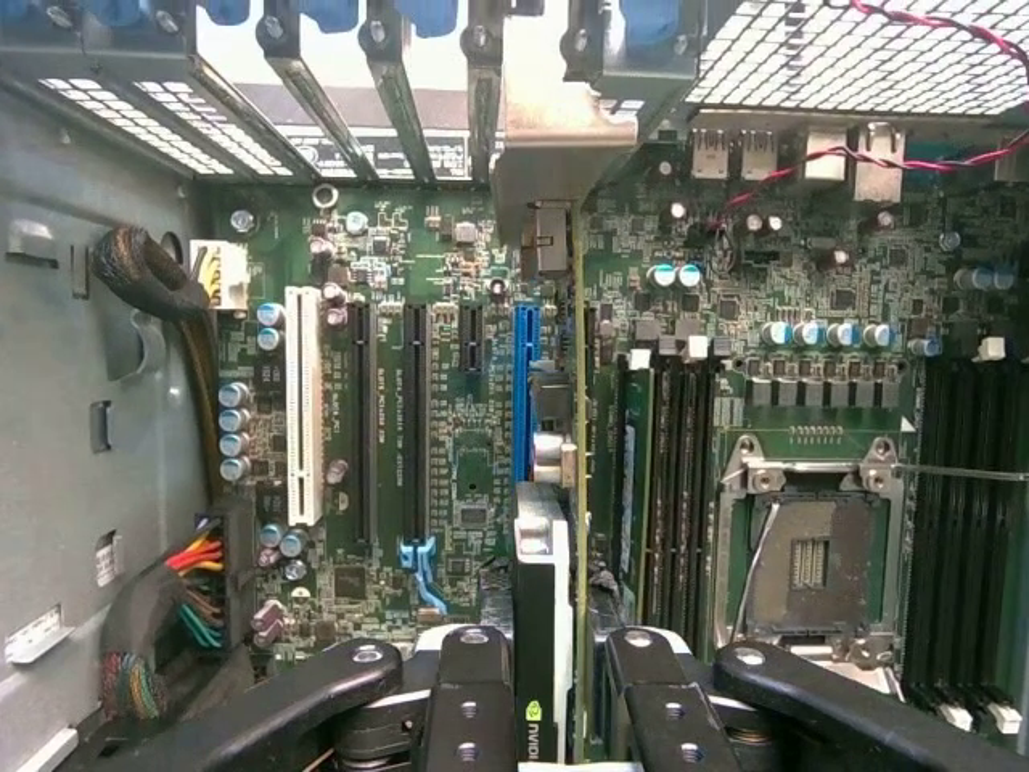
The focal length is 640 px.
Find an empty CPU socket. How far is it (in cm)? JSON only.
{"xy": [814, 563], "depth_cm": 25.4}
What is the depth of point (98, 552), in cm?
17.9
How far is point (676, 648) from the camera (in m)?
0.11
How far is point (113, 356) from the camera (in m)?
0.18
